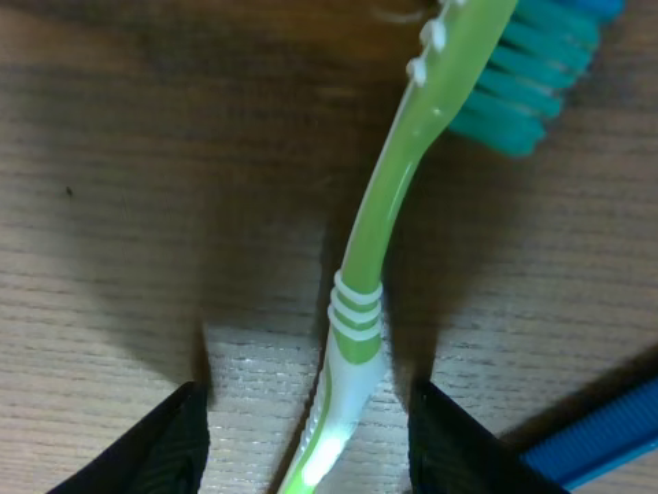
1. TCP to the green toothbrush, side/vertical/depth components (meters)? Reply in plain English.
0.025 m right, 0.065 m up and 0.009 m back, relative to the hand.
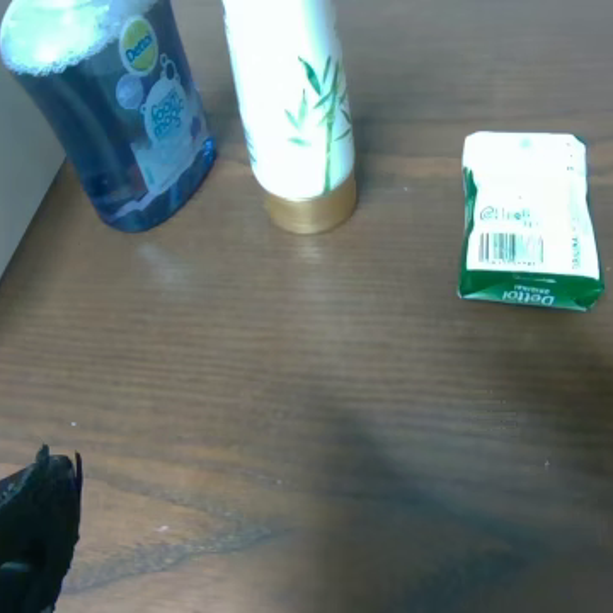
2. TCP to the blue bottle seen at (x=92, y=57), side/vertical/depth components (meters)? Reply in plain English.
0.101 m left, 0.070 m up and 0.163 m forward, relative to the hand.
